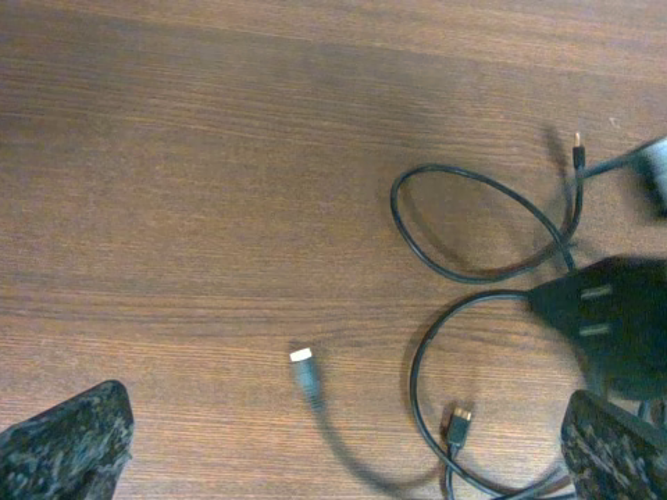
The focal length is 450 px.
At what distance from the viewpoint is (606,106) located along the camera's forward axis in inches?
16.67

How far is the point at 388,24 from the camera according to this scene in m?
0.430

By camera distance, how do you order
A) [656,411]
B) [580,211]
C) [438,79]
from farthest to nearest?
[438,79] → [580,211] → [656,411]

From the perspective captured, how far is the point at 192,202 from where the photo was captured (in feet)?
1.239

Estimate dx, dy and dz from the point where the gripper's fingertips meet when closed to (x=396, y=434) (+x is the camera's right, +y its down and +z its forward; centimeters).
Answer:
(4.5, 10.7, 24.7)

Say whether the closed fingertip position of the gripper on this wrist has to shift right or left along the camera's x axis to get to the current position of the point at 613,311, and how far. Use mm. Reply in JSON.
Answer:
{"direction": "right", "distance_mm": 145}

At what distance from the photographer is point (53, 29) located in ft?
1.339

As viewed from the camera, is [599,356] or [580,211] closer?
[599,356]

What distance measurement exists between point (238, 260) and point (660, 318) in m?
0.285

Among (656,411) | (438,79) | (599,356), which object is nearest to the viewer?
(599,356)

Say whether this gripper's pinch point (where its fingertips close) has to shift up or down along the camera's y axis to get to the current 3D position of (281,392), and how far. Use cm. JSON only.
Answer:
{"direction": "down", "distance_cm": 7.5}

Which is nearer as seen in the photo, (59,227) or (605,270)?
(605,270)

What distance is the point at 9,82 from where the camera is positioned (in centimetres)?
39.4

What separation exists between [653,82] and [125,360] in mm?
547

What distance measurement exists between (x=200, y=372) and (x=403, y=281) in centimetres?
17.4

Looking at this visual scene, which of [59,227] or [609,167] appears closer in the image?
[59,227]

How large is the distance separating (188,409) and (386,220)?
21.4cm

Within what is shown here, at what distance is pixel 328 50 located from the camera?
0.419 meters

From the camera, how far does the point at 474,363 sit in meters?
0.358

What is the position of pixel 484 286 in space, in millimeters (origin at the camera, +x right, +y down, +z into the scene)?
(127, 31, 373)

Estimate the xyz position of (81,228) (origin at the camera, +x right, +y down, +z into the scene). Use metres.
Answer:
(-0.200, -0.017, 0.368)

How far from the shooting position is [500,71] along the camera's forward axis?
0.425 metres

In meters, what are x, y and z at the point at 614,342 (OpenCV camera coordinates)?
(0.147, 0.048, 0.227)

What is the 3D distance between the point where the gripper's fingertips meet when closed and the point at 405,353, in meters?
0.272

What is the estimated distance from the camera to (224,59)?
41.1 centimetres

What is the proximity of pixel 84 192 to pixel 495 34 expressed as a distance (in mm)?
402
